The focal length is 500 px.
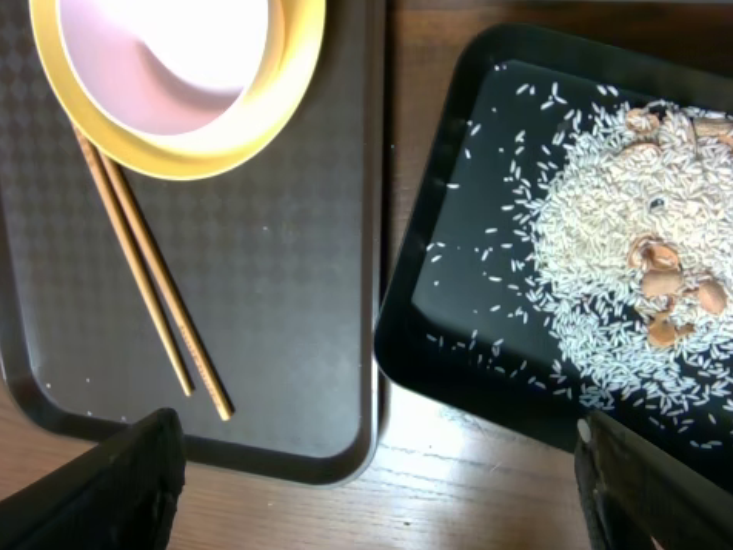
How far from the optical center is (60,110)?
0.330 metres

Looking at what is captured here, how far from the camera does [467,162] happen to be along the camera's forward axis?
0.269 meters

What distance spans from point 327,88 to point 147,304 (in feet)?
0.626

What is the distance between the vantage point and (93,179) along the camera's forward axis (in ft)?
1.105

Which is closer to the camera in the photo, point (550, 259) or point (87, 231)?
point (550, 259)

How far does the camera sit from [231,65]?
0.287 m

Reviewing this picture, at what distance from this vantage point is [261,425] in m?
0.350

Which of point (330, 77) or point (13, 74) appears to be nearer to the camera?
point (330, 77)

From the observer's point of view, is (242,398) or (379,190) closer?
(379,190)

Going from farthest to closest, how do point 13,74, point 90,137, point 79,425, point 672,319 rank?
1. point 79,425
2. point 13,74
3. point 90,137
4. point 672,319

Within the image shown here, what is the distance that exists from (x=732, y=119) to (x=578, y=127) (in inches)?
2.69

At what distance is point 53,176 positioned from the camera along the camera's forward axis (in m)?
0.345

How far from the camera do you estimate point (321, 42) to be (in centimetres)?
27.5

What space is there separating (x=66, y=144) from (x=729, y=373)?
42.4cm

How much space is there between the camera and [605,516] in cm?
8.1

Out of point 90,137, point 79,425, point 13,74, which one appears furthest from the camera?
point 79,425

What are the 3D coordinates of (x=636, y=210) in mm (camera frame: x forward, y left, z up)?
(248, -136, 33)

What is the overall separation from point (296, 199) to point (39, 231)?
203 mm

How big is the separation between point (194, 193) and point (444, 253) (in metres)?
0.162

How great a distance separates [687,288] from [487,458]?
0.500 ft

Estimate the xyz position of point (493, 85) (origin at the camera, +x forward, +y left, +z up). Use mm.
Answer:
(256, -66, 98)

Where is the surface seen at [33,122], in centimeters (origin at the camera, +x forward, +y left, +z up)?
(33.9, 22.6, 10.4)

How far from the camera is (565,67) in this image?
242 mm
